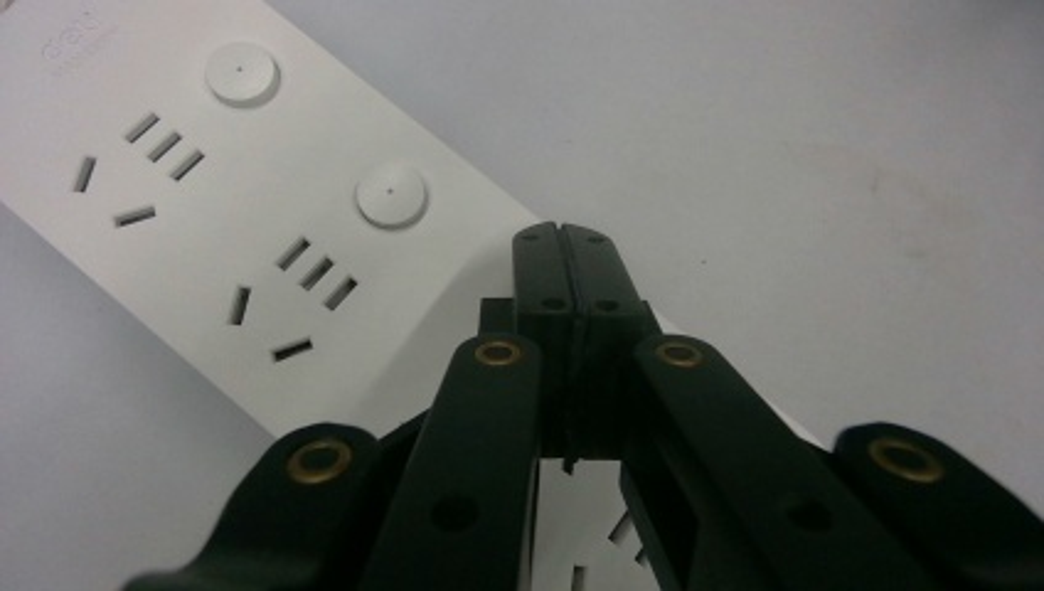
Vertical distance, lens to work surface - 13.8 cm
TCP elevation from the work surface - 3.1 cm
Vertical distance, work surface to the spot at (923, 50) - 0.0 cm
